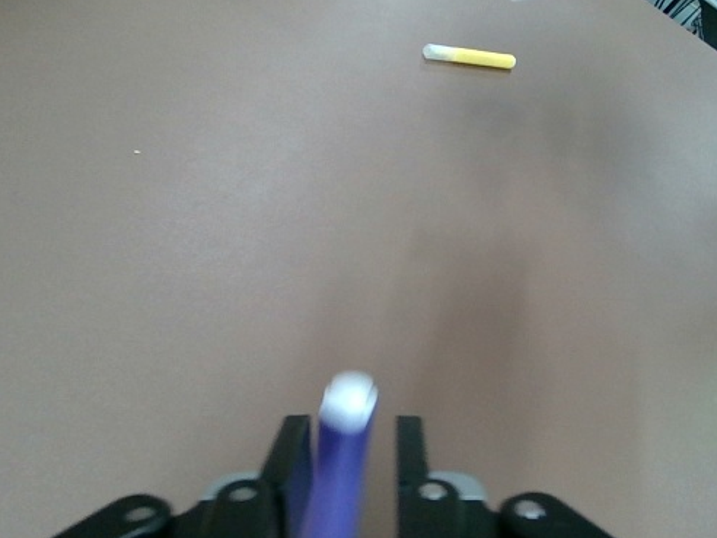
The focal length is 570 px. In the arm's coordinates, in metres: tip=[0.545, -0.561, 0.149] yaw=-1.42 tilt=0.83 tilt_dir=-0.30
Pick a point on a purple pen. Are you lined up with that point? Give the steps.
Purple pen: at (343, 477)
Spot straight below the gripper: (331, 464)
Gap right in the image ≈ 0.005 m
Gap up in the image ≈ -0.003 m
Image right, in the arm's axes = (cos(yaw), sin(yaw)) = (cos(-1.42), sin(-1.42)) = (0.150, -0.989)
Image up, in the arm's axes = (-sin(yaw), cos(yaw)) = (0.989, 0.150)
Move = gap right · image right + gap up · image up = 0.005 · (0.150, -0.989) + (-0.003) · (0.989, 0.150) = (-0.002, -0.005) m
New position = tip + move = (0.545, -0.561) + (-0.002, -0.005) = (0.543, -0.566) m
Distance to move = √((-0.002)² + (-0.005)²) = 0.005 m
Lined up (within 0.02 m)? 0.005 < 0.02, so yes
